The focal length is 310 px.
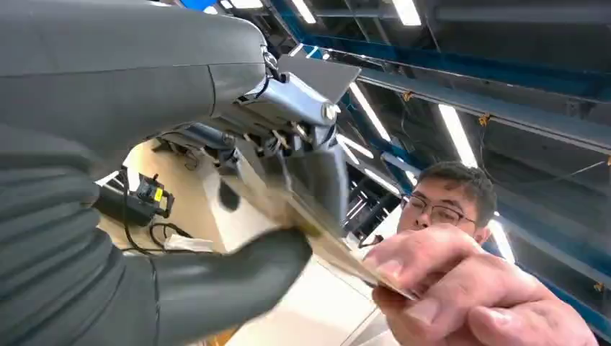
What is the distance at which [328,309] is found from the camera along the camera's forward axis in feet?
1.52

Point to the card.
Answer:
(338, 245)

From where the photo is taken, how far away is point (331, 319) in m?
0.47
